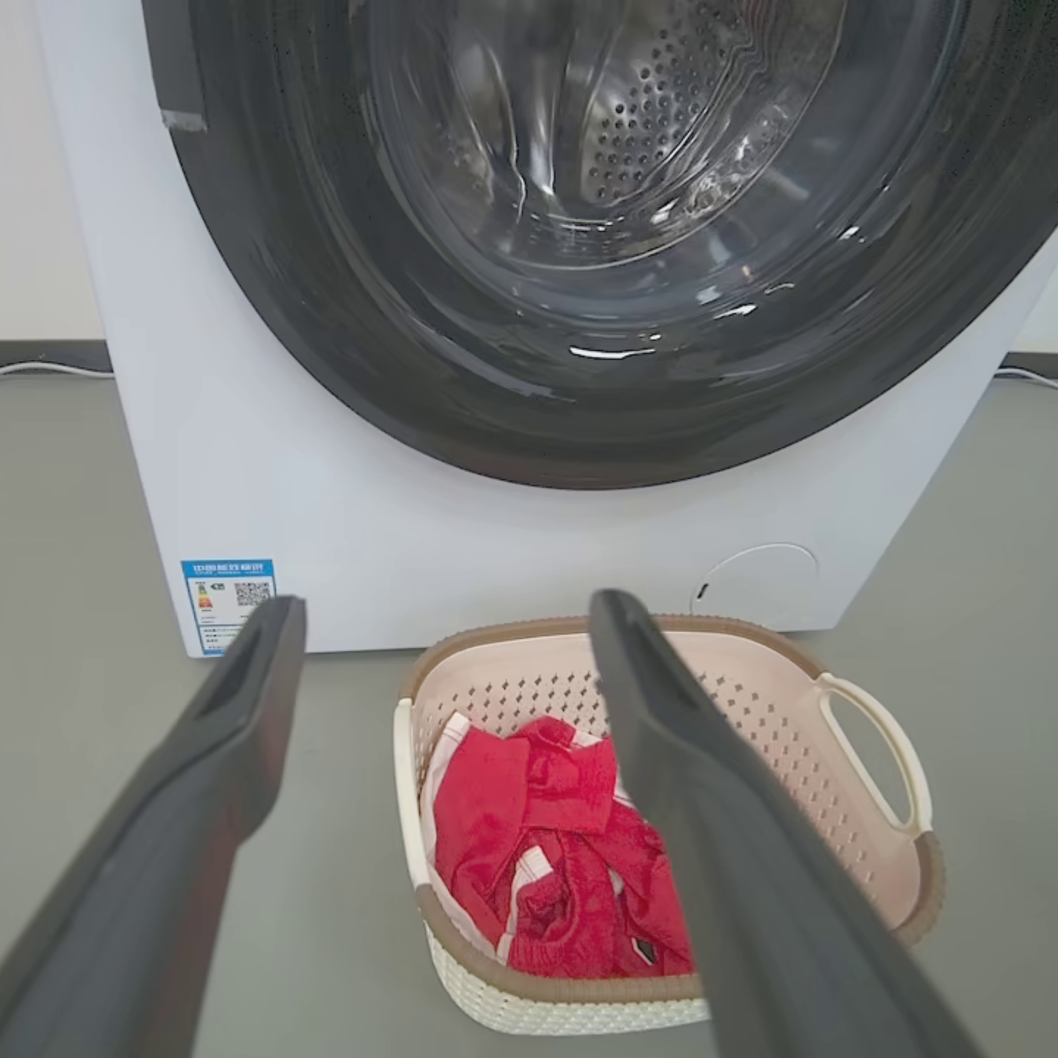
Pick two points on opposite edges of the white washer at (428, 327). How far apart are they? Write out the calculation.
True size ≈ 57.3 cm
Opposite edges: (106, 327), (1019, 327)
Apparent size = 1019 - 106 = 913 px
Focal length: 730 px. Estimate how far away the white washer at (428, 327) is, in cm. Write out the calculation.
Distance = focal length × true size / apparent size = 730 × 57.3 / 913 = 45.8 cm
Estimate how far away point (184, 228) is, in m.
0.360
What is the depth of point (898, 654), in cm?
65.7
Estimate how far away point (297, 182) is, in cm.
33.3
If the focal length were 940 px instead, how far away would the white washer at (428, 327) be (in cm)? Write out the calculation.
Distance = focal length × true size / apparent size = 940 × 57.3 / 913 = 59.0 cm
